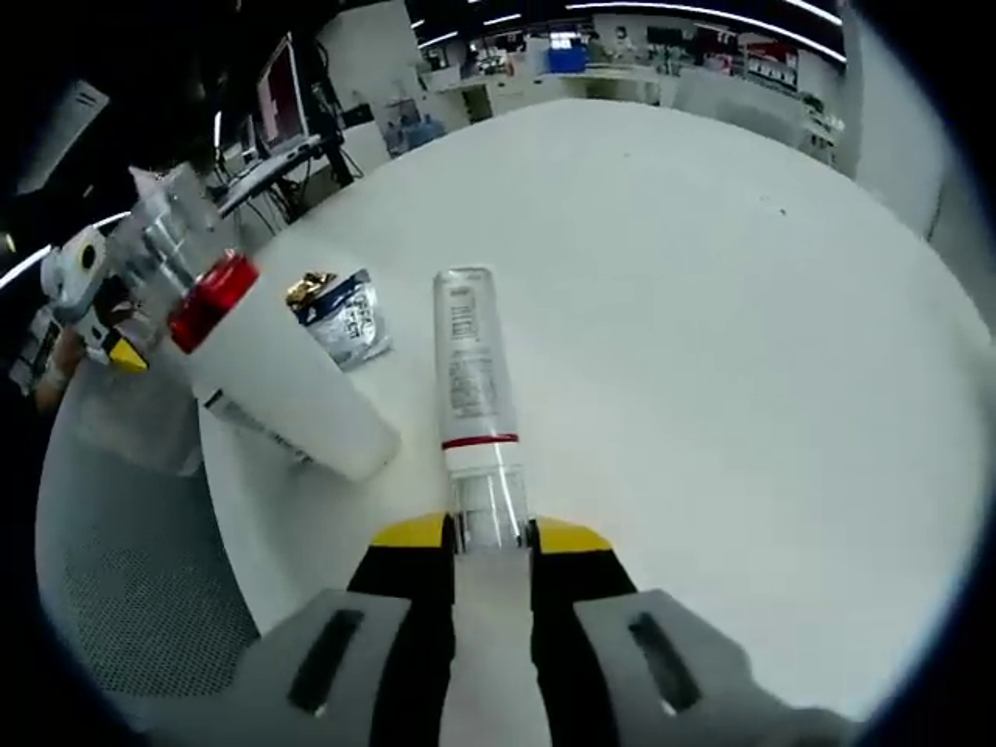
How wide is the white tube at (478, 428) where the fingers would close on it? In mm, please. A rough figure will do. 26 mm
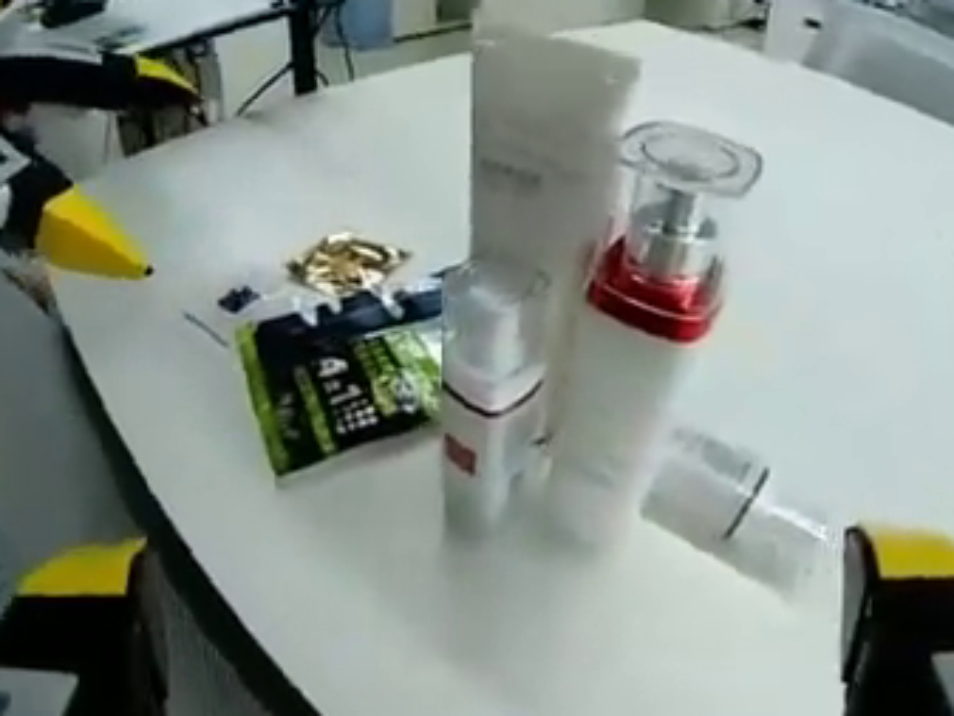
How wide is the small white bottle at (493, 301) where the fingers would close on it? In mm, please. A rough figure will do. 31 mm
